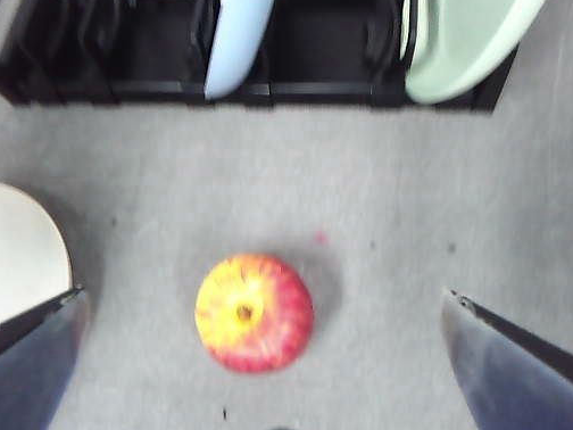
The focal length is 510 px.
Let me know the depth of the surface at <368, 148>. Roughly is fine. 39 cm
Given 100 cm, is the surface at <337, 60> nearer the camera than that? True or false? true
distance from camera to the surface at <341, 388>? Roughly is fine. 33 cm
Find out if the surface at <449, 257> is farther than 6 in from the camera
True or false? true
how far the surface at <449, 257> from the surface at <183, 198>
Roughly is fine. 20 cm
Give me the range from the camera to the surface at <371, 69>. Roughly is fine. 40 cm
